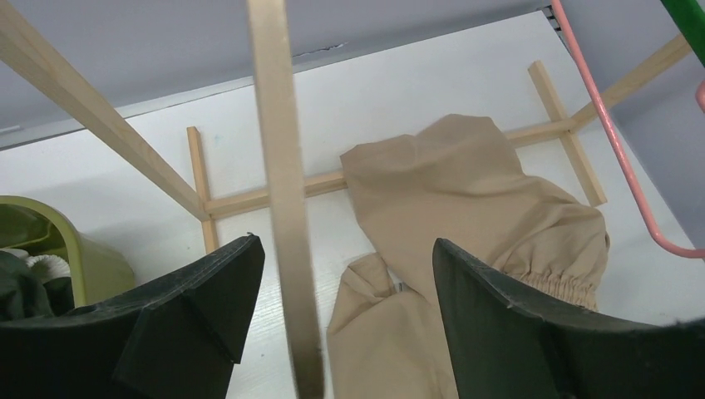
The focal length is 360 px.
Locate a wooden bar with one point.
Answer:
(283, 166)

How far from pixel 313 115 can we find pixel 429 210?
0.237 m

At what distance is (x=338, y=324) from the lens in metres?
0.475

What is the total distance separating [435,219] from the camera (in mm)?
546

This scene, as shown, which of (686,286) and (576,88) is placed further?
(576,88)

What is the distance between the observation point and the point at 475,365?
0.093 m

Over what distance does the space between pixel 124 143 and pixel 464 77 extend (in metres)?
0.542

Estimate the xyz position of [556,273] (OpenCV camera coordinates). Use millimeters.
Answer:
(245, 85, 440)

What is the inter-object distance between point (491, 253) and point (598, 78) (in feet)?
1.482

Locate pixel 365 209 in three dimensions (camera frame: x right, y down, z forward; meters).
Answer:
(0.012, 0.008, 0.534)

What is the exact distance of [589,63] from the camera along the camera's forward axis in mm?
709

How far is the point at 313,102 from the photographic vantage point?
58.6 centimetres

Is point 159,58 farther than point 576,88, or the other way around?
point 576,88

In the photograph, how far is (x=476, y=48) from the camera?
656 mm

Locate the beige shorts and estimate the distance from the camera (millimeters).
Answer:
(465,208), 555 millimeters

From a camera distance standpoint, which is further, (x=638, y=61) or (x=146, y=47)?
(x=638, y=61)

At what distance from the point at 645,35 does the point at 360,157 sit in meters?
0.537

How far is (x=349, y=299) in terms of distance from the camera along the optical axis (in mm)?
489

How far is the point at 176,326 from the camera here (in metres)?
0.082
